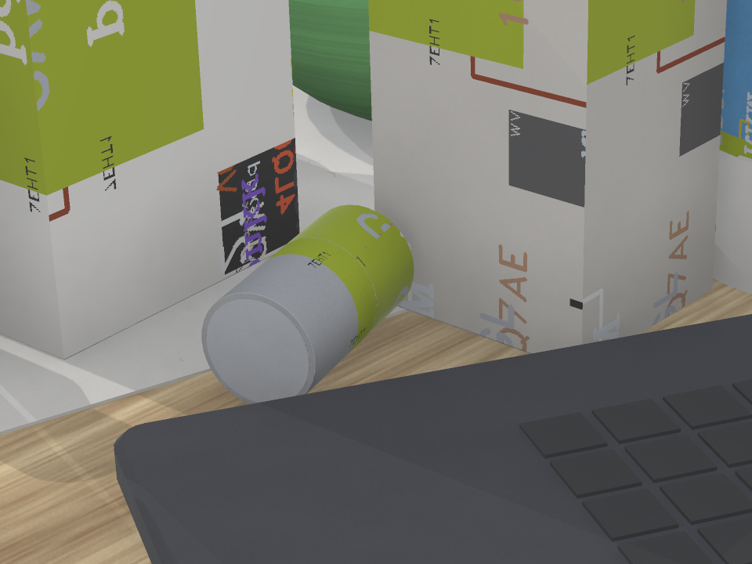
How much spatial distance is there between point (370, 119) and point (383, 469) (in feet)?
0.836

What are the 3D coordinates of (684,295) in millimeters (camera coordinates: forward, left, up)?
(557, -86, -4)

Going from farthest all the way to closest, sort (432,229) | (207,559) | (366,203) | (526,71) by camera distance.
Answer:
(366,203)
(432,229)
(526,71)
(207,559)

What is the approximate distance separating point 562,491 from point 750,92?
0.148m

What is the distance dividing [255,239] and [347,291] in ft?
0.262

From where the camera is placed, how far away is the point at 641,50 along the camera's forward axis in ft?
1.663

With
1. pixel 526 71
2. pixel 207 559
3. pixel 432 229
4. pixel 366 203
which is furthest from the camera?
pixel 366 203

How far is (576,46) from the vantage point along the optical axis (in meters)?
0.490

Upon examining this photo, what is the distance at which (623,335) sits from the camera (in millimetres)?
538

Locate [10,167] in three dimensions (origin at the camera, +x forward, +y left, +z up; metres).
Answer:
(0.525, 0.097, 0.030)

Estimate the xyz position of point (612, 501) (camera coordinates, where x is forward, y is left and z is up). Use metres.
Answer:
(0.445, -0.053, -0.049)

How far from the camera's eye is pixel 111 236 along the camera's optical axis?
1.779 ft

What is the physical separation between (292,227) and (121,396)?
10.1 cm

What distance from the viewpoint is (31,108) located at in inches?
20.10

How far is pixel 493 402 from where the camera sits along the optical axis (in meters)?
0.491

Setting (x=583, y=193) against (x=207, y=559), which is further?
(x=583, y=193)

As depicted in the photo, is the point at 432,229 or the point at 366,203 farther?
the point at 366,203

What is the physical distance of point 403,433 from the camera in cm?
47.8

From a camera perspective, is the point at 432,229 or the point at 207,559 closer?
the point at 207,559

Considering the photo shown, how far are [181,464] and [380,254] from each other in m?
0.096

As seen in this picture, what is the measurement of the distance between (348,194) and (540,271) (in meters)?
0.131

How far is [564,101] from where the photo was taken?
49.8 centimetres

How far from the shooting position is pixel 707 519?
0.438 m
